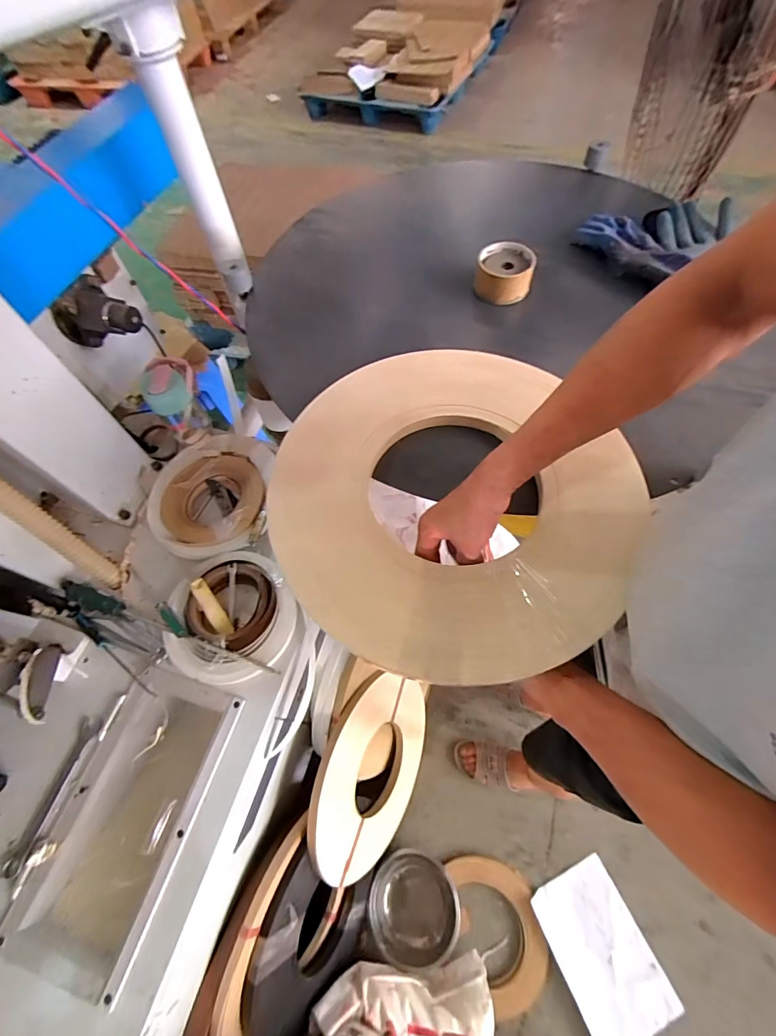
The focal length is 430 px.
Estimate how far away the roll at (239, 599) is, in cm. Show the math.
Edge pixels: (163, 633), (295, 632)
Physical size: about 22.8 cm
Size in the image = sqrt((295 - 163)^2 + (633 - 632)^2) = 132 px
Distance from the camera = focal length * physical size / size in the image = 430 * 22.8 / 132 = 74.3 cm
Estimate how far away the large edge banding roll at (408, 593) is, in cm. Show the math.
Edge pixels: (268, 516), (651, 516)
Physical size: about 42.6 cm
Size in the image = 651 - 268 = 383 px
Distance from the camera = focal length * physical size / size in the image = 430 * 42.6 / 383 = 47.8 cm
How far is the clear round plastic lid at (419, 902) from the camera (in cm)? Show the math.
Edge pixels: (412, 848), (412, 971)
Physical size: about 28.3 cm
Size in the image = 971 - 848 = 123 px
Distance from the camera = focal length * physical size / size in the image = 430 * 28.3 / 123 = 98.9 cm
